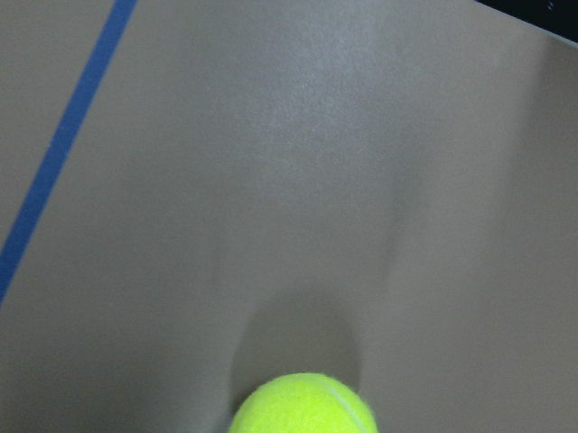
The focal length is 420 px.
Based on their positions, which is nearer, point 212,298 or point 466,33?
point 212,298

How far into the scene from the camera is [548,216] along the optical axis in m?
0.25

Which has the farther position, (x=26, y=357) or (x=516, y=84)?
(x=516, y=84)

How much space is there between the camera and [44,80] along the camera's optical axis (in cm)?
20.4

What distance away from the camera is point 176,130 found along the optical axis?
8.39 inches

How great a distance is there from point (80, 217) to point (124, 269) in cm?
3.3

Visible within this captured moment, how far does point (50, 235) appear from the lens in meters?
0.20

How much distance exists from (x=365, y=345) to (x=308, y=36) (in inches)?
6.74

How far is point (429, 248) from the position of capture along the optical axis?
0.23 m

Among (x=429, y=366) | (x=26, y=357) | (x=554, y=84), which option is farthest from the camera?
(x=554, y=84)

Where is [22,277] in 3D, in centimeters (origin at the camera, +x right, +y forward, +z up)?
(-12.7, 19.7, -3.0)

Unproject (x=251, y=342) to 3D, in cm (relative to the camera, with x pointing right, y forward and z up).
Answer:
(-1.9, 21.4, -6.6)

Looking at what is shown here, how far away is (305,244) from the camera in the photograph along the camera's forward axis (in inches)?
8.72

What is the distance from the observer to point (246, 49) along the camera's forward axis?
8.73 inches

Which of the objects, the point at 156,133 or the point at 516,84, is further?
the point at 516,84

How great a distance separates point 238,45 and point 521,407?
0.842 feet

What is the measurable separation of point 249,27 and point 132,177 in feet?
0.33

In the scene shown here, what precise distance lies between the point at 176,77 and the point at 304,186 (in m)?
0.09

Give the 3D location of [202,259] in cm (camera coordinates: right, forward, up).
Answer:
(-4.4, 21.2, -2.3)

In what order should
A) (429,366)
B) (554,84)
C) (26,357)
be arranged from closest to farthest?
(26,357) → (429,366) → (554,84)

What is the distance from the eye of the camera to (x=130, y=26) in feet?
0.70

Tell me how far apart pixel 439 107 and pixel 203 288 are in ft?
0.54

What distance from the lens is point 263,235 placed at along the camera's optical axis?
0.22m
